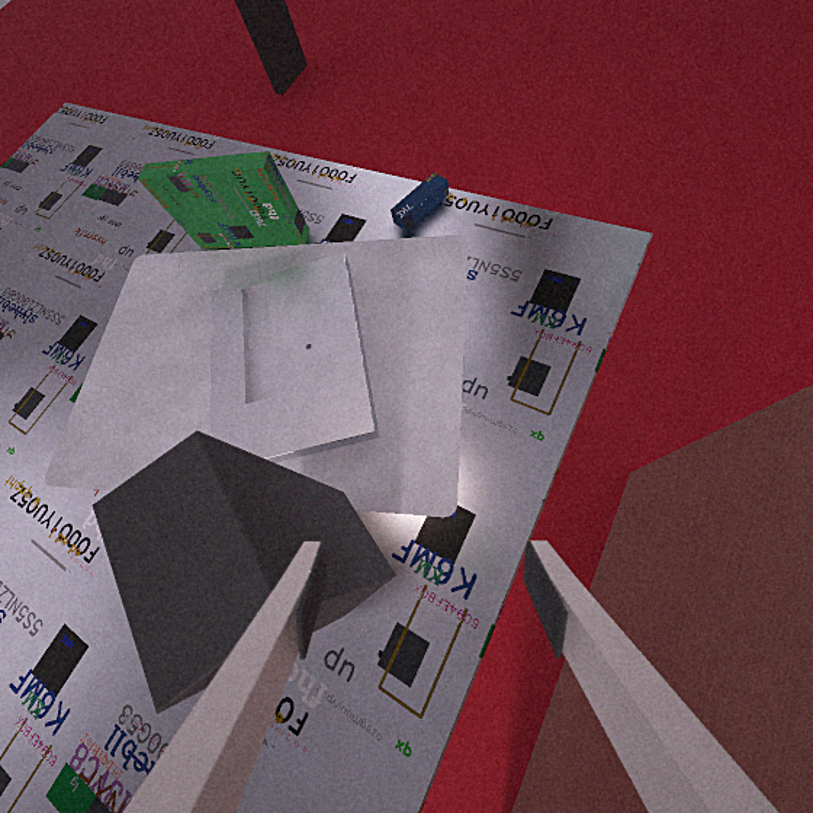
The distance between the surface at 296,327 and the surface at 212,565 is 27.7 cm.
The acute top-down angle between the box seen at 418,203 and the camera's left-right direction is 43 degrees.
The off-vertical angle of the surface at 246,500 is 0 degrees.
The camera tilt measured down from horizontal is 67 degrees.
